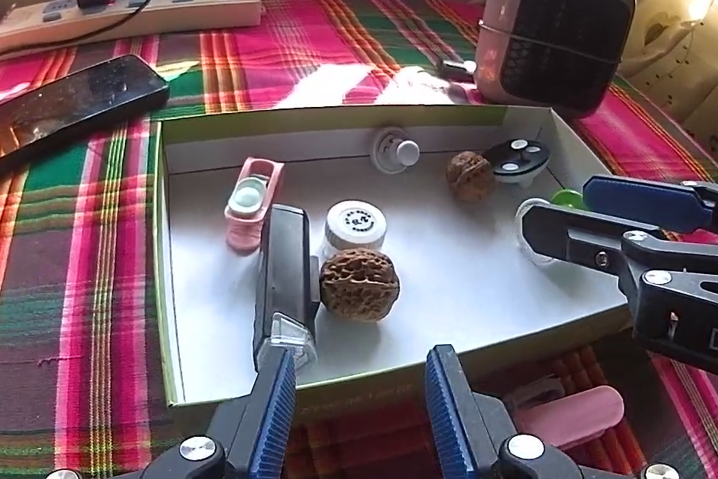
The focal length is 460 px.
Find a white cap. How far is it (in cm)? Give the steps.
Position in the image: (355, 227)
Edges: (324, 226), (386, 224)
Apparent size = sqrt((386 - 324)^2 + (226 - 224)^2) = 62 px
True size ≈ 2.8 cm
Depth = focal length * true size / apparent size = 460 * 2.8 / 62 = 20.8 cm
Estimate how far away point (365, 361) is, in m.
0.179
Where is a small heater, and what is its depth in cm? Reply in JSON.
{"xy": [555, 31], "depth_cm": 28.8}
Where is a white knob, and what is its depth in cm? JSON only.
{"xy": [403, 153], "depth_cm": 23.5}
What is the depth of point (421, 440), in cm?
16.2
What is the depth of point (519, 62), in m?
0.307
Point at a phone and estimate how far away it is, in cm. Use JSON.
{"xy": [54, 117], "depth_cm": 23.7}
